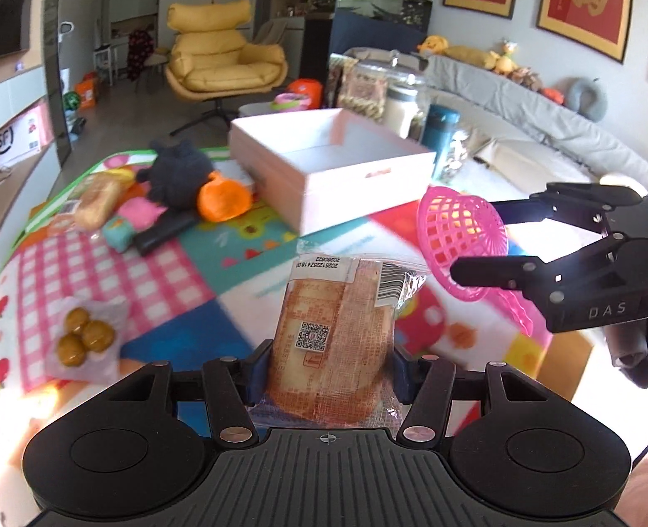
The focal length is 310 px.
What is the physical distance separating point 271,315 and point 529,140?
179.8cm

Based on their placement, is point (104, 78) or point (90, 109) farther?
point (104, 78)

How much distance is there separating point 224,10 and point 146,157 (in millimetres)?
2143

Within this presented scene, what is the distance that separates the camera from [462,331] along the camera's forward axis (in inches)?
9.59

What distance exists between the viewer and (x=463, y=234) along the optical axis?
0.577ft

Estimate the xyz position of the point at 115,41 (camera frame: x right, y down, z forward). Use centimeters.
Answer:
(-355.0, -379.7, 333.8)

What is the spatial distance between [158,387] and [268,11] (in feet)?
18.541

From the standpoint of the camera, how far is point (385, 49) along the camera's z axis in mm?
2026

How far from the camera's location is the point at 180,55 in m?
1.351

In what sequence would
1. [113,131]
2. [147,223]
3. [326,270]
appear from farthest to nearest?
[113,131], [147,223], [326,270]

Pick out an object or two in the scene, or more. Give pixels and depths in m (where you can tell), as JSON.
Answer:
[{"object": "black plush toy", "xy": [179, 176], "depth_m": 0.284}, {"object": "teal flask", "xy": [438, 132], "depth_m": 0.536}, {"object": "orange pumpkin cup", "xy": [222, 198], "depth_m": 0.301}, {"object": "open pink box", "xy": [326, 169]}, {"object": "strainer", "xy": [460, 240], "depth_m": 0.176}, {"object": "packaged bread slice", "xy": [332, 327], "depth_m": 0.128}]

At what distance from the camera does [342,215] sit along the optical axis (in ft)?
1.086

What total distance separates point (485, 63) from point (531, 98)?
1.529 ft

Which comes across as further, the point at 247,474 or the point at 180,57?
the point at 180,57

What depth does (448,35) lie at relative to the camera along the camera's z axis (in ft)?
6.344

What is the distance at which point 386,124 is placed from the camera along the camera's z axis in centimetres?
63.2

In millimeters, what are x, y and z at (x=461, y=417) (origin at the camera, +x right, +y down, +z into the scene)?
(97, 108, 185)

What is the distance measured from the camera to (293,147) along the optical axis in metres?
0.461
